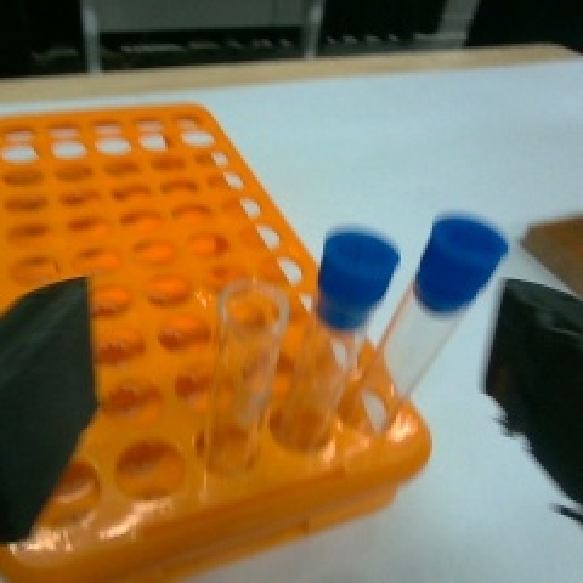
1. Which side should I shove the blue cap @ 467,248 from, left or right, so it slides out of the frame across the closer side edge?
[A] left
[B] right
A
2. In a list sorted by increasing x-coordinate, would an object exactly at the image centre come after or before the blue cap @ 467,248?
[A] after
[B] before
B
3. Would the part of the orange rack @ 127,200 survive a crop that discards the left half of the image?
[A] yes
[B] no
B
